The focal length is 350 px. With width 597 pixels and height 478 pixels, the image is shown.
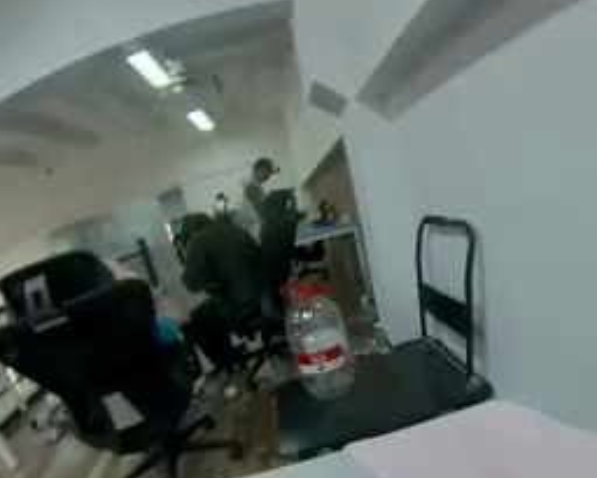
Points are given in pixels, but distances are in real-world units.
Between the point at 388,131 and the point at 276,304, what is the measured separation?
1.113 meters

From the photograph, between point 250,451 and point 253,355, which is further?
point 253,355

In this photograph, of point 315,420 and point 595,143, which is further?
point 315,420

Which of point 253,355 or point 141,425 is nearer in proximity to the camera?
point 141,425

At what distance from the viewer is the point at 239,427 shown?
158.0 centimetres

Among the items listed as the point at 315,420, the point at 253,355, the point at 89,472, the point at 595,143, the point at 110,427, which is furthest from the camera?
the point at 253,355

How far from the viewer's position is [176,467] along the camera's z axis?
1304 mm

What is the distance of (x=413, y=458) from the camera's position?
269 millimetres

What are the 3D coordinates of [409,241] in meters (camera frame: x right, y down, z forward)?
(0.556, -0.003, 1.761)

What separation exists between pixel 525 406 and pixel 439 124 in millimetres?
1178

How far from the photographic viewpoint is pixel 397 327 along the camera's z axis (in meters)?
1.897

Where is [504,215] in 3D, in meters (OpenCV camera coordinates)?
(0.595, -0.096, 0.956)

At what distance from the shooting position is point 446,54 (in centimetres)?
111.0

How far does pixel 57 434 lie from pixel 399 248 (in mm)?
2535

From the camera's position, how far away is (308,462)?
0.302m

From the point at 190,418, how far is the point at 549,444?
1.948 metres

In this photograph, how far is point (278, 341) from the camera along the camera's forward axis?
7.274 ft

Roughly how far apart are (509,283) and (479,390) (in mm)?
458

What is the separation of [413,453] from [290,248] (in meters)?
1.821

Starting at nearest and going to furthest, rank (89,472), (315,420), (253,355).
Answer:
(315,420) < (89,472) < (253,355)

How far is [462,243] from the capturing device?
121.4 centimetres

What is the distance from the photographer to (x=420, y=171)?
1531mm

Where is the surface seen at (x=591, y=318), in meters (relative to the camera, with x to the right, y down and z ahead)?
(0.665, 0.140, 0.633)
